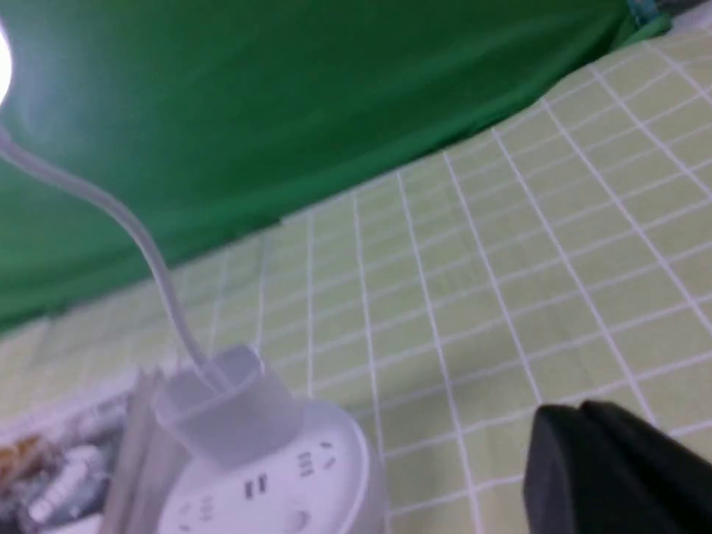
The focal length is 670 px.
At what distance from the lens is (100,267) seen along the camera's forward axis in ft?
2.47

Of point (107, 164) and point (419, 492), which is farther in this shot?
point (107, 164)

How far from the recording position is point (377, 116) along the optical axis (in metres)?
0.65

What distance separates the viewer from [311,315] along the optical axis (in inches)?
21.68

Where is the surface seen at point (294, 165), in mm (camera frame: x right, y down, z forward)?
(-63, -103, 685)

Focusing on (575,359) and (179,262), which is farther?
(179,262)

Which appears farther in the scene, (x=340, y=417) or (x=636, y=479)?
(x=340, y=417)

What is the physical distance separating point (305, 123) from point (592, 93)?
26.3cm

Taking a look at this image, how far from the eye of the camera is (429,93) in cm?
64.2

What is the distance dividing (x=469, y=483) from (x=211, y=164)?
43.5 cm

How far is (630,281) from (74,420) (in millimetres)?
404

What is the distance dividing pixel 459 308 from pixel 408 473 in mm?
133

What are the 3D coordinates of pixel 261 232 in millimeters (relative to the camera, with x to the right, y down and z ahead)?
(-99, -36, 704)

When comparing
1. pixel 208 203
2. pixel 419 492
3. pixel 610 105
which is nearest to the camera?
pixel 419 492

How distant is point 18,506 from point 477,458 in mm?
307

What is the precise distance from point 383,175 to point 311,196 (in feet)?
0.25

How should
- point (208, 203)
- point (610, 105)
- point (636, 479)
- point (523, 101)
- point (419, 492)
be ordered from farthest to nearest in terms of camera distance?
point (208, 203), point (523, 101), point (610, 105), point (419, 492), point (636, 479)

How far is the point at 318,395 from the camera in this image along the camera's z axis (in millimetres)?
470

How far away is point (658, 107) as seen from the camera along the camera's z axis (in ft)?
1.81

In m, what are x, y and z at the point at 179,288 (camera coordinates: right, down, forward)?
(-0.183, 0.023, 0.691)

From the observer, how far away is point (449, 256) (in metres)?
0.53

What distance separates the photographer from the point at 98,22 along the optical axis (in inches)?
23.30

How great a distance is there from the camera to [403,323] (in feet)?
1.61
